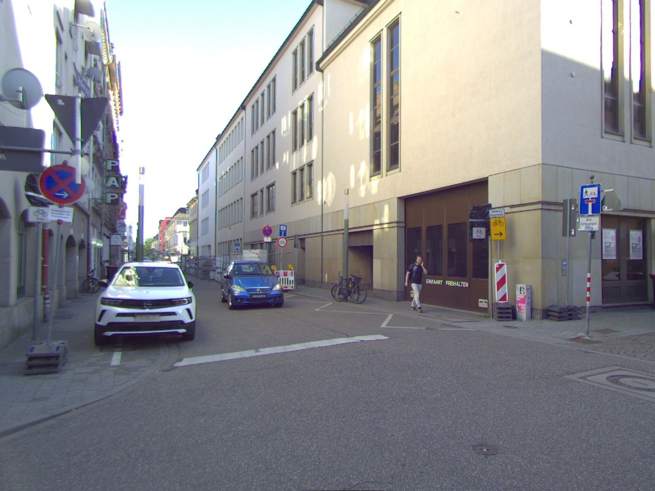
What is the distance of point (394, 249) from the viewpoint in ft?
53.7

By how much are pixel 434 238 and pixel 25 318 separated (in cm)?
1430

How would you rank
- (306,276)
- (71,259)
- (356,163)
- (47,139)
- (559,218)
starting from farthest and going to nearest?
(306,276) > (356,163) > (71,259) > (47,139) > (559,218)

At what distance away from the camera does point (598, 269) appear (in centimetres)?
1141

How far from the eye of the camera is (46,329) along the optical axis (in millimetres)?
9087

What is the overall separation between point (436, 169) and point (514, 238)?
13.4 feet

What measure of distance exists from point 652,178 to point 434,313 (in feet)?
27.2

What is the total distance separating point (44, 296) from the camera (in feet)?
34.5

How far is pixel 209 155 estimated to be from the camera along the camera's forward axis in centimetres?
5840

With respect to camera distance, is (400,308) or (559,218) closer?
(559,218)

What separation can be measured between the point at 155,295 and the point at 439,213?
1025 cm

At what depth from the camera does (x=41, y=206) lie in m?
8.20

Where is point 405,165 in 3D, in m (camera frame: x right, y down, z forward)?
(3.09, -3.05, 15.75)

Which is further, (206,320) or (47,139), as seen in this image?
(47,139)

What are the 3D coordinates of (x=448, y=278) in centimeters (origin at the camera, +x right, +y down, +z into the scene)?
(431, 110, 1404)

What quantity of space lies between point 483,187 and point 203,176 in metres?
57.9

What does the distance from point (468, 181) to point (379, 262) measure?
5.59 m

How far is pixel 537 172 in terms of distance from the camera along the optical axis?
10.4 meters

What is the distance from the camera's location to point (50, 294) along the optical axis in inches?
468

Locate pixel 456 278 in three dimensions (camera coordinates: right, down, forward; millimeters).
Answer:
(4486, 1087, 13704)

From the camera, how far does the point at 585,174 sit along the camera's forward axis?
435 inches

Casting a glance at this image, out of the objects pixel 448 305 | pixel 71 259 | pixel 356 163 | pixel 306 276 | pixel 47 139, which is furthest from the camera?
pixel 306 276

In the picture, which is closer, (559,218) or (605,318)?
(605,318)
